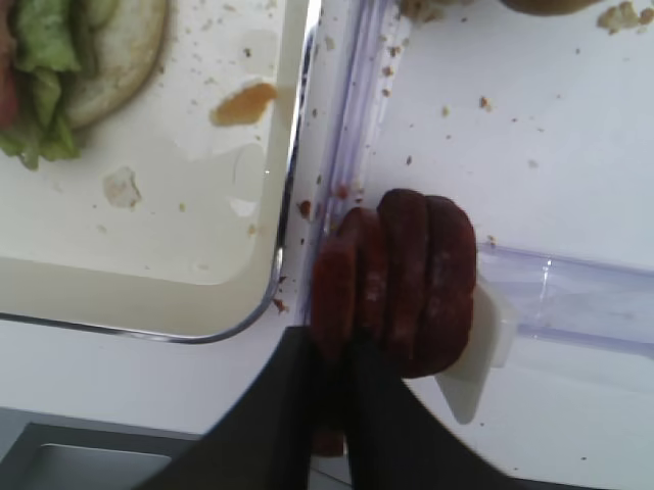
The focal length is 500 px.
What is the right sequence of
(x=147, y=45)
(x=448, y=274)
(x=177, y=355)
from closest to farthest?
(x=448, y=274), (x=147, y=45), (x=177, y=355)

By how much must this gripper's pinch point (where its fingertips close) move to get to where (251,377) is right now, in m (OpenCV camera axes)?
(-0.031, 0.027, 0.084)

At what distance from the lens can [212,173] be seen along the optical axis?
0.569ft

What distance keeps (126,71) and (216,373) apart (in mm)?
118

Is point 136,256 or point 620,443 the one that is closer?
point 136,256

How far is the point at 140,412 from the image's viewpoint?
0.681 ft

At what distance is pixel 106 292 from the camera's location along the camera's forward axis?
178mm

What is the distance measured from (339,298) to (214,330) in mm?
78

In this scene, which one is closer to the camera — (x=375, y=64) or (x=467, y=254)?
(x=467, y=254)

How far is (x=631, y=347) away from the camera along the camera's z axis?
201 mm

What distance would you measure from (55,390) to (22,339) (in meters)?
0.025

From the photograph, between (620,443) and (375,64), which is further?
(620,443)

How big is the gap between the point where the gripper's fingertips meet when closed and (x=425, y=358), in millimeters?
29

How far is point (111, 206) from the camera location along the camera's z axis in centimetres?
17.7

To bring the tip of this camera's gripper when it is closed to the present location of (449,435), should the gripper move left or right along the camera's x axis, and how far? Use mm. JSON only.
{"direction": "right", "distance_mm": 18}

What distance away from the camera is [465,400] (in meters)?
0.139

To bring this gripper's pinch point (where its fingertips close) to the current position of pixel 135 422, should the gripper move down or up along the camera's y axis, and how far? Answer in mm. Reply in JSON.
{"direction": "down", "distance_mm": 47}

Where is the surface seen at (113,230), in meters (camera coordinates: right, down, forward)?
(-0.077, 0.000, 0.180)

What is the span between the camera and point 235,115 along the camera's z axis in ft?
0.547

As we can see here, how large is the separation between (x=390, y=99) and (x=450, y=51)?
0.079 feet

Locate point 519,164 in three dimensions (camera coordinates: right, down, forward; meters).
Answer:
(0.067, -0.023, 0.177)

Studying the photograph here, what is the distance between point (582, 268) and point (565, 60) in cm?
7.7

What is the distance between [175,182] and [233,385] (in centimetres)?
8.7

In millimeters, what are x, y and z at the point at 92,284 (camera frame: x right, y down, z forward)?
(-85, 20, 180)

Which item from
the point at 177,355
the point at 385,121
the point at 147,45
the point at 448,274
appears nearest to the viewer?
the point at 448,274

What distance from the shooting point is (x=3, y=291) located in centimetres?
17.0

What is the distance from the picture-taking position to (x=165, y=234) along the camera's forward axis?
0.593 ft
